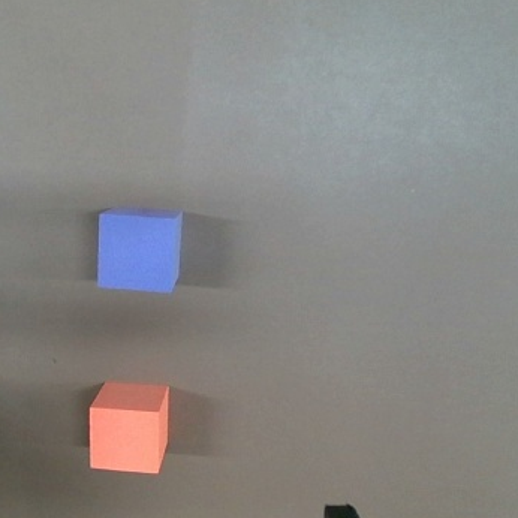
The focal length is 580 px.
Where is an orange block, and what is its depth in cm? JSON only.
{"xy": [126, 412], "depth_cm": 50.0}
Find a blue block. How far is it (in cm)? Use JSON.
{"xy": [139, 240], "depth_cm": 45.5}
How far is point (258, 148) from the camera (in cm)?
48.6
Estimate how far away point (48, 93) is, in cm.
49.1
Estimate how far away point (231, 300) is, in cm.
52.4
